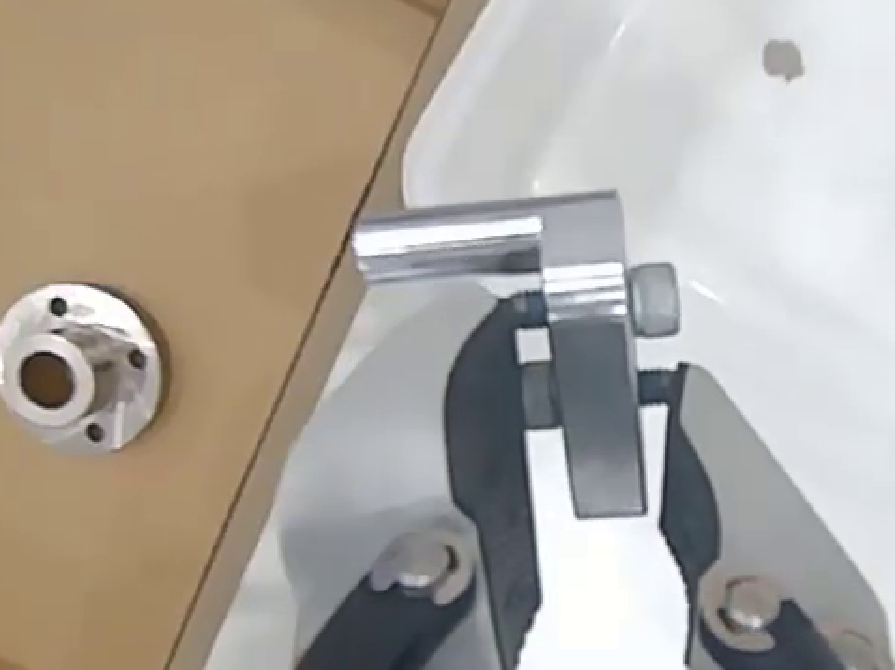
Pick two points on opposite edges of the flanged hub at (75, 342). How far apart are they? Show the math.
Real span ≈ 5.6 cm
Edge pixels: (75, 283), (75, 453)
Span in the image = 453 - 283 = 170 px
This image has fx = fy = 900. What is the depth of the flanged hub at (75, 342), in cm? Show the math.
Depth = focal length × real span / span in the image = 900 × 5.6 / 170 = 29.6 cm
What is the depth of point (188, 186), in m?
0.281
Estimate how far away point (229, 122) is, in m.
0.277
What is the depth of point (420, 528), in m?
0.093
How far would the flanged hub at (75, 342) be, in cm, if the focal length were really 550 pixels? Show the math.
Depth = focal length × real span / span in the image = 550 × 5.6 / 170 = 18.1 cm
